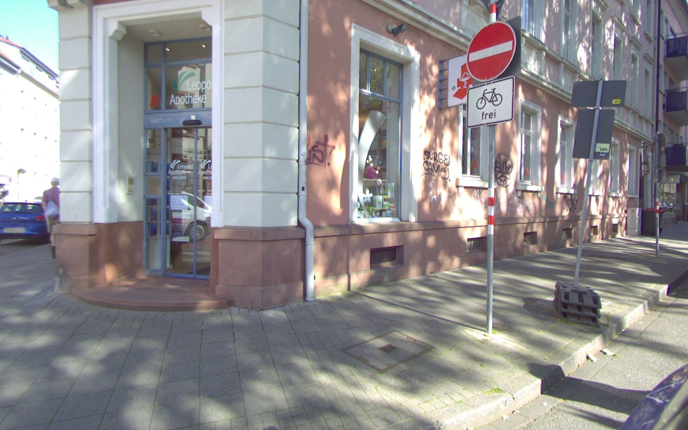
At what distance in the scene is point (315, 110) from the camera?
16.7ft

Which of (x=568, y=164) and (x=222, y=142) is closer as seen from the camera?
(x=222, y=142)

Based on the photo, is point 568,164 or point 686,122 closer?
point 568,164

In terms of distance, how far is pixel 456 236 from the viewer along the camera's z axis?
23.9 ft

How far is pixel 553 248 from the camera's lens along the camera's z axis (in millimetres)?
10225

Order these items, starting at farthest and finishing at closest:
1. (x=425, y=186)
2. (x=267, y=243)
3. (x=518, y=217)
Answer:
(x=518, y=217) → (x=425, y=186) → (x=267, y=243)

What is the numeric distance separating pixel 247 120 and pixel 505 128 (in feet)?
20.4

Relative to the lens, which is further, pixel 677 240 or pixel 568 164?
pixel 677 240

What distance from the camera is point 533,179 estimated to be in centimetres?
996

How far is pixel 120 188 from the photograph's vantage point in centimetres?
550

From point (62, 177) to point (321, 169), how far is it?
3529 millimetres

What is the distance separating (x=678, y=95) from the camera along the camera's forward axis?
1972 centimetres

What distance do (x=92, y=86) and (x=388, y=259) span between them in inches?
195

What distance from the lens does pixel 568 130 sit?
11523 mm

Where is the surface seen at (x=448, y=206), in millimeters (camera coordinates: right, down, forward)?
(1940, -155, 7182)

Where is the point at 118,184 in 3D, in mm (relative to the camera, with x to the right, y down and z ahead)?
(-3137, -406, 5418)

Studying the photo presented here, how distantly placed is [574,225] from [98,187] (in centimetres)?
1186

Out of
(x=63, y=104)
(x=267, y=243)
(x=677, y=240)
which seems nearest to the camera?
(x=267, y=243)

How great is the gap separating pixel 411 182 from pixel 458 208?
1.44 meters

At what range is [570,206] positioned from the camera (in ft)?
36.9

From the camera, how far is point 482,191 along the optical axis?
26.1ft

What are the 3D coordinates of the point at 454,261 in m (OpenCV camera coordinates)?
(2.06, 0.84, 7.21)

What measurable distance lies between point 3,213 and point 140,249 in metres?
10.0
